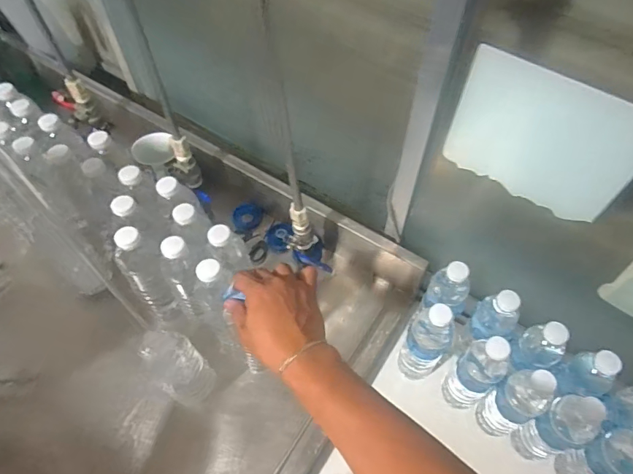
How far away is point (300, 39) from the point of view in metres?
0.93

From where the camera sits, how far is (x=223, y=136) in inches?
37.26

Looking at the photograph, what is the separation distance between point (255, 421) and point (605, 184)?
1.908 feet

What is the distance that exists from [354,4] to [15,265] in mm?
811

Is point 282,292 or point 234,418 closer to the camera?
point 282,292

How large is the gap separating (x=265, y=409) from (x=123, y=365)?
235 millimetres

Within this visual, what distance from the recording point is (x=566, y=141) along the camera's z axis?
1.560 feet

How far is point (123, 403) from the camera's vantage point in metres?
0.69

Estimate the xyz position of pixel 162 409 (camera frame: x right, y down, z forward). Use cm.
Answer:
(-23.5, 26.6, 68.6)

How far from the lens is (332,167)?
33.80 inches

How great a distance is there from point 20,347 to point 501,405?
78.1 cm

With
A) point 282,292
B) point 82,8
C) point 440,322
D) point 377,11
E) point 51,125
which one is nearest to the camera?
point 282,292

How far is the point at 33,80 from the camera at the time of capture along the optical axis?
3.467ft

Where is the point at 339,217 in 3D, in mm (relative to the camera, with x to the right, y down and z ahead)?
(43, -34, 765)

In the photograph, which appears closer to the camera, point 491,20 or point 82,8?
point 491,20

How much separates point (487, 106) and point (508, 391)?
0.40 metres

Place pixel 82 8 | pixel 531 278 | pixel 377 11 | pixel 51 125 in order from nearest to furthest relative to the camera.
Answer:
1. pixel 531 278
2. pixel 51 125
3. pixel 377 11
4. pixel 82 8

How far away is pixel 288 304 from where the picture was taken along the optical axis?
0.47 m

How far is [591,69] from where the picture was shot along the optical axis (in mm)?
637

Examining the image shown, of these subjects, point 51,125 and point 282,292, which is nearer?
point 282,292

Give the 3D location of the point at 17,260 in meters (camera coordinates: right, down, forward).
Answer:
(-0.546, 0.044, 0.838)

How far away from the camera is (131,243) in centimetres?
62.3
